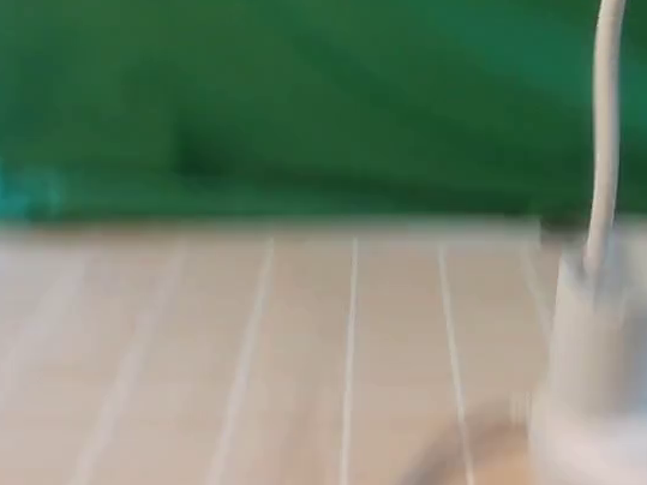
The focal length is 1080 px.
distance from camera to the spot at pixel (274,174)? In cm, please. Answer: 66.4
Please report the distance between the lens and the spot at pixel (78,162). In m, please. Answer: 0.664
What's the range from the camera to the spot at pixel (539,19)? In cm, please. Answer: 62.1
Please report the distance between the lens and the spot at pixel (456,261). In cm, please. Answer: 53.5
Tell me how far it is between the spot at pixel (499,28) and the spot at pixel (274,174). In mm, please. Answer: 159
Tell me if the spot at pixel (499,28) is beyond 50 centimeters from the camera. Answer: Yes.
